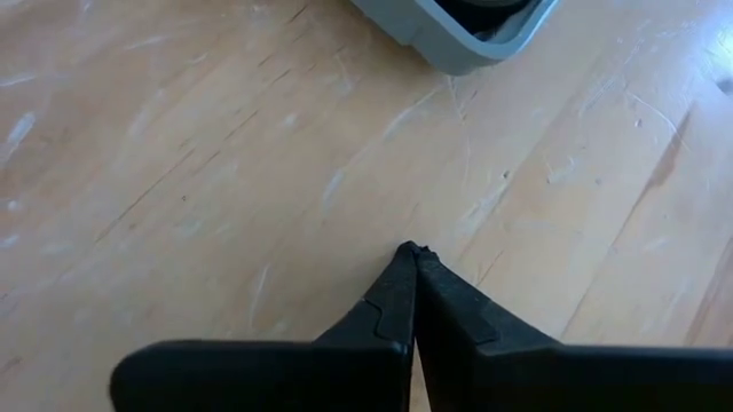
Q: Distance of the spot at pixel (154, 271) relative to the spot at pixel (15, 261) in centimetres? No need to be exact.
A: 3cm
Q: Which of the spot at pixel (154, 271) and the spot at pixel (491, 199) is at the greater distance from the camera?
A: The spot at pixel (491, 199)
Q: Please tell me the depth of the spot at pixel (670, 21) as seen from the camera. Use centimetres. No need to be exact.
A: 15cm
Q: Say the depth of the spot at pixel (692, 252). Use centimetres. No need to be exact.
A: 14cm
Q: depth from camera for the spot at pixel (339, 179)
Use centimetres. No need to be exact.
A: 10cm
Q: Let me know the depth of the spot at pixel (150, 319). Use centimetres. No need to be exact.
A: 8cm
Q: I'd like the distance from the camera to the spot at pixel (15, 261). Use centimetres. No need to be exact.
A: 8cm
